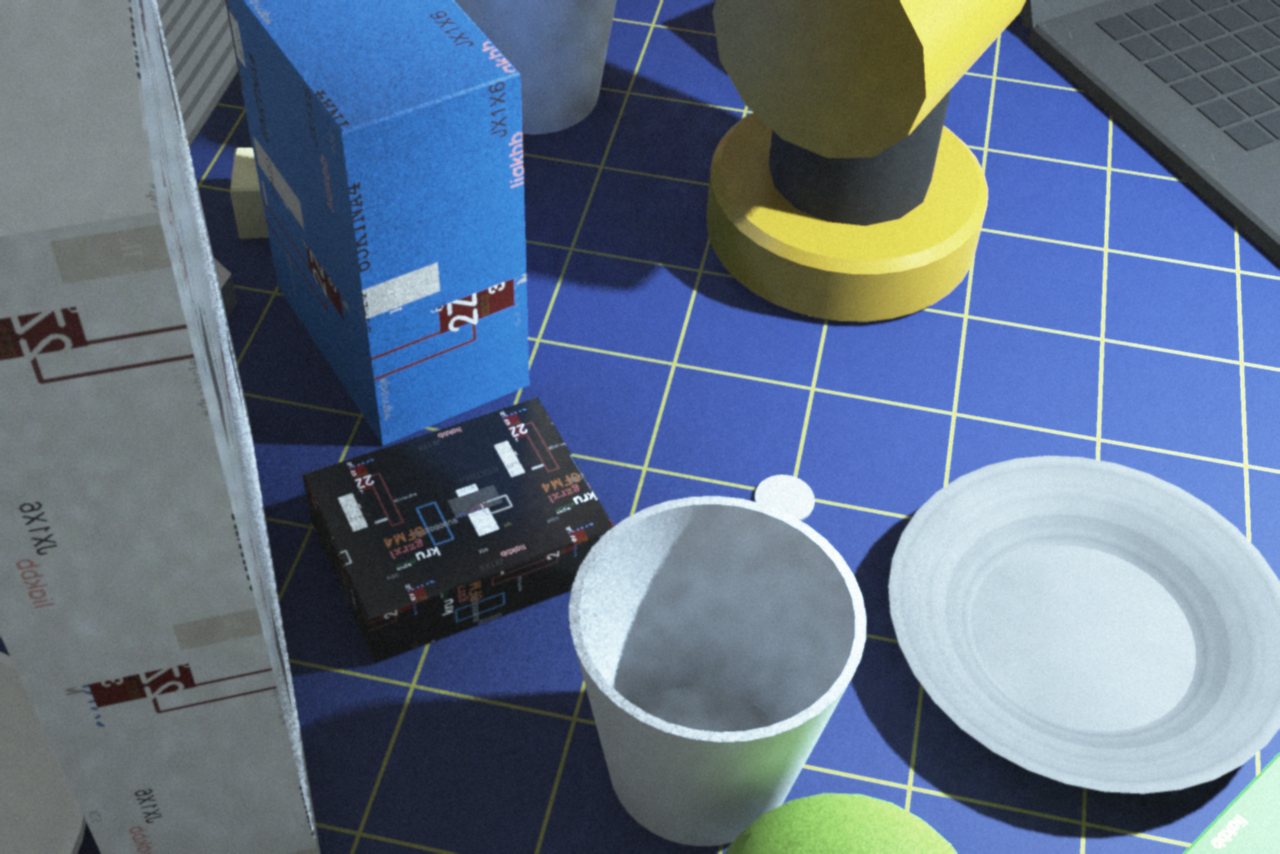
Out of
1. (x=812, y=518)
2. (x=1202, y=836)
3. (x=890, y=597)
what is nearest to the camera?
(x=1202, y=836)

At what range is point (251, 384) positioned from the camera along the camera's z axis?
65.4 centimetres

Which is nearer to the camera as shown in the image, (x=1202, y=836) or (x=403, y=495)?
(x=1202, y=836)

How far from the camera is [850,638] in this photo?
48.3 cm

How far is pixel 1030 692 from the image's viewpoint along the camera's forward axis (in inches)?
22.24

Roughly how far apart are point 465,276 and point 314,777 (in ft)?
0.605

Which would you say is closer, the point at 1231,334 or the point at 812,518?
the point at 812,518

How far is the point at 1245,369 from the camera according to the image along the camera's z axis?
0.677 m

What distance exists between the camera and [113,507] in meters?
0.364

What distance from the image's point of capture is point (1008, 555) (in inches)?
23.76

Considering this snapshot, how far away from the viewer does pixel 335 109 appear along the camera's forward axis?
1.731ft

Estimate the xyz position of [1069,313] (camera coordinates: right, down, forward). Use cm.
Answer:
(18.3, -4.8, 69.6)

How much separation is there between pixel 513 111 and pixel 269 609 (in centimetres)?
18.8

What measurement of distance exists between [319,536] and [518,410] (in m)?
0.087

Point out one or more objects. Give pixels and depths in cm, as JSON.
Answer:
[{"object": "box", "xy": [455, 526], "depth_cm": 57.5}, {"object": "plate", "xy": [1091, 623], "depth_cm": 58.5}]

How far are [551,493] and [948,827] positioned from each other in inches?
7.00

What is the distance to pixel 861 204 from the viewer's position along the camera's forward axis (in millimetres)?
668

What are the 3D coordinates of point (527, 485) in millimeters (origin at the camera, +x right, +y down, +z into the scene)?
(-40, 21, 588)
